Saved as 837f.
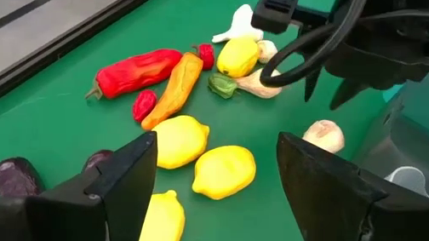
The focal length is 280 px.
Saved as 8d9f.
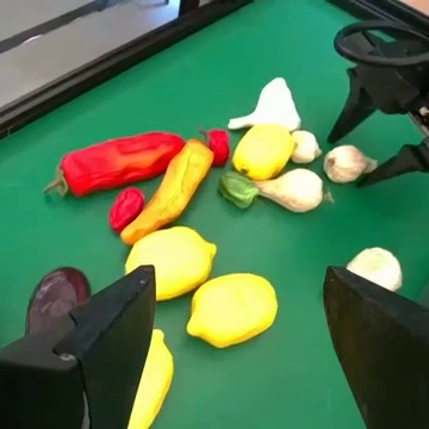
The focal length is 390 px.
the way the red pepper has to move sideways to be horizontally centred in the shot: right.
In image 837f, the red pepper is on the left.
